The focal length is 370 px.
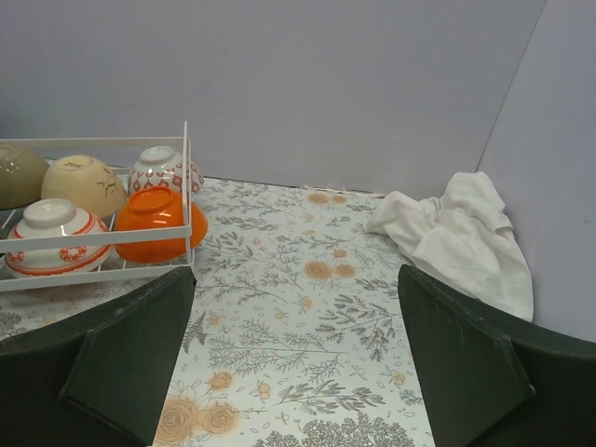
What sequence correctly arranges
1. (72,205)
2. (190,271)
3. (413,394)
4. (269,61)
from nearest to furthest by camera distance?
(190,271), (413,394), (72,205), (269,61)

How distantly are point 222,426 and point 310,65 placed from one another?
0.55 m

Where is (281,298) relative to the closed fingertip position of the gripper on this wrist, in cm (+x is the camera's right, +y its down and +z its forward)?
(-2.0, 7.2, 32.5)

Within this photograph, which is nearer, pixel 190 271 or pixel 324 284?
pixel 190 271

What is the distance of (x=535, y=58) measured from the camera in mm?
548

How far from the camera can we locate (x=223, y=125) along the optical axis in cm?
69.6

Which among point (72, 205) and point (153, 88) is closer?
point (72, 205)

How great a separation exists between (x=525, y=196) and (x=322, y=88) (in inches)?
14.56

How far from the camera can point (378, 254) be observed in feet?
1.86

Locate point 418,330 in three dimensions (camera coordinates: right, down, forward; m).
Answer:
(0.040, 0.034, 0.123)

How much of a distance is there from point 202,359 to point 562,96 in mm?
559

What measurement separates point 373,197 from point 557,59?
0.35m

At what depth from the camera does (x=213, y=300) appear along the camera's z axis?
1.513ft

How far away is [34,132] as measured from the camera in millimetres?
735

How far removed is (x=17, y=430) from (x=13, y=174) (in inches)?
22.01

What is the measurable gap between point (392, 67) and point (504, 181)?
26.5cm

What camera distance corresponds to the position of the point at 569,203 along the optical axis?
44.2 cm

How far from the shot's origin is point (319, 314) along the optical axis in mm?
458

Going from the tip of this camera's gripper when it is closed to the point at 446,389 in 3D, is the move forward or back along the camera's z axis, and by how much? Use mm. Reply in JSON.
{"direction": "back", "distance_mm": 49}

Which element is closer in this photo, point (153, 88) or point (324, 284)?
point (324, 284)

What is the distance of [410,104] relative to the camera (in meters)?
0.65

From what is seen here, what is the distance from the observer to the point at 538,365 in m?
0.06

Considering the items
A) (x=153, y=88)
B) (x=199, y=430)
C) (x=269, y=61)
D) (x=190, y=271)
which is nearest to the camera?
(x=190, y=271)

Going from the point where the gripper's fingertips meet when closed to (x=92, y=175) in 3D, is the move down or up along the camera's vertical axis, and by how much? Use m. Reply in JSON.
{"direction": "up", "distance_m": 0.089}

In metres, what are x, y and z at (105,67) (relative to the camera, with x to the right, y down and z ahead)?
(-0.347, -0.288, 0.651)

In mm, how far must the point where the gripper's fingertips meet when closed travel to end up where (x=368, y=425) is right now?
272

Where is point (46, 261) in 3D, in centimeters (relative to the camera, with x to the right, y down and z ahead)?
(-27.1, 3.6, 38.9)
